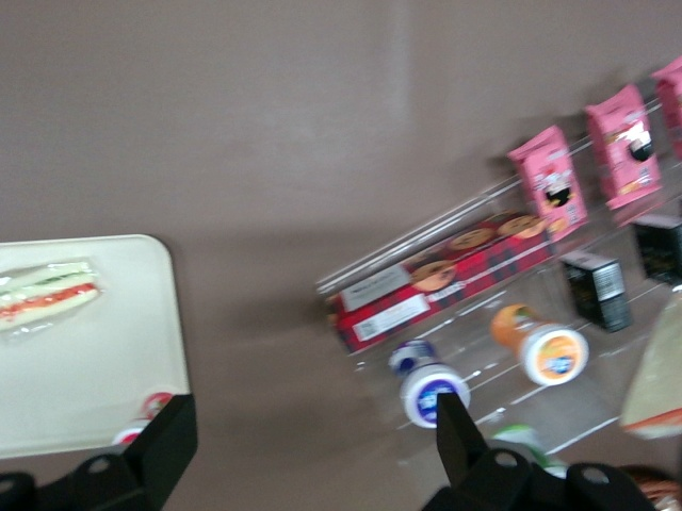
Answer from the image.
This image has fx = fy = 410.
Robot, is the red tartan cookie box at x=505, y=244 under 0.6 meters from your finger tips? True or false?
True.

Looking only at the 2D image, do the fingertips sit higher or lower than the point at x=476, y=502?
Higher.

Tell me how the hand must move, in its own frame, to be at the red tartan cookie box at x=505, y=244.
Right: 0.166 meters, up: 0.033 meters, forward: 0.257 meters.

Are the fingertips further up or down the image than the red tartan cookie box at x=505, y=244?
Down.

